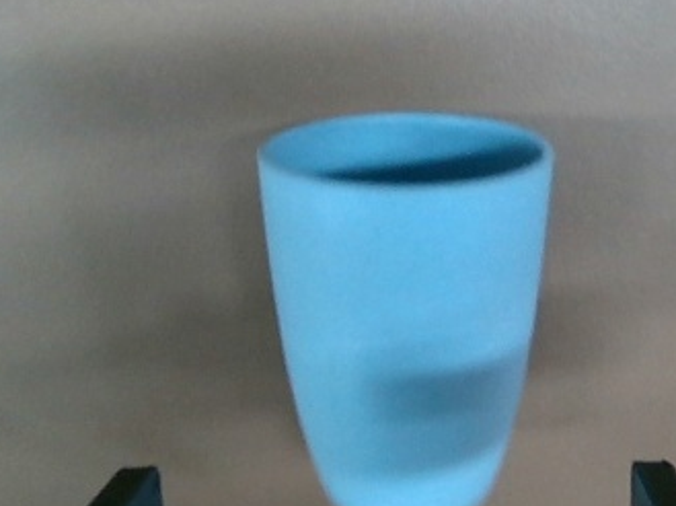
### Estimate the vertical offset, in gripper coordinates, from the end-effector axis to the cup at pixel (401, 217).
up 50 mm

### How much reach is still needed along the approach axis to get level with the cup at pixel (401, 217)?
28 mm

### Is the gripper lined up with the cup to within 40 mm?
no

